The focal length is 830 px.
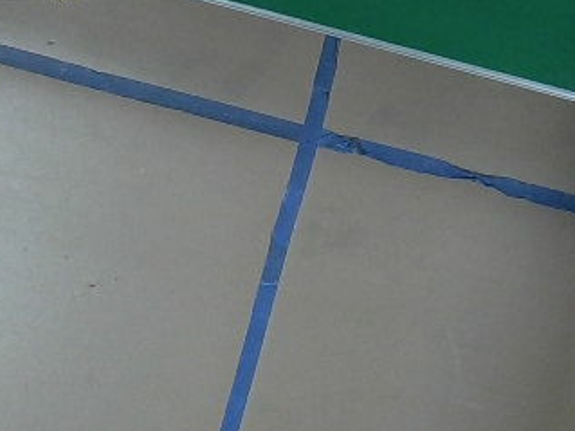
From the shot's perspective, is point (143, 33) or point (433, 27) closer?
point (433, 27)

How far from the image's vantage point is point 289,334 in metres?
0.47

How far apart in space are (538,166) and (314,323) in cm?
15.1

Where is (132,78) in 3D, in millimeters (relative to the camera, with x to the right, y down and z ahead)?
(-84, -74, 447)

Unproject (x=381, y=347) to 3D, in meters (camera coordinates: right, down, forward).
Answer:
(0.052, 0.074, 0.475)

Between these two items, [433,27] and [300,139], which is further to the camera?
[300,139]

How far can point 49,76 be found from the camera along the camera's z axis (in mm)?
445

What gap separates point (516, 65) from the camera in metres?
0.38

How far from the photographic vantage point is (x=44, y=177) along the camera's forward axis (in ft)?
1.49

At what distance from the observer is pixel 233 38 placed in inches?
17.54

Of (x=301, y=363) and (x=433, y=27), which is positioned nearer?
(x=433, y=27)

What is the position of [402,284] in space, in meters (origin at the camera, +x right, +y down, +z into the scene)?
(0.064, 0.038, 0.470)

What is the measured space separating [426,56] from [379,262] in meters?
0.13

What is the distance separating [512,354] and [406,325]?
0.06 metres

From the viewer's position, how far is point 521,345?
18.81 inches

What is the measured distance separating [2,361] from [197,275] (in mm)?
119

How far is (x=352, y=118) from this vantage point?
0.46 m

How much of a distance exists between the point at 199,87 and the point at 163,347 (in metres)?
0.15

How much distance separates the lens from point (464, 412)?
482mm

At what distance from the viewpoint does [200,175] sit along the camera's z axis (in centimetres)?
45.6

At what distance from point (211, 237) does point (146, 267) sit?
40 millimetres
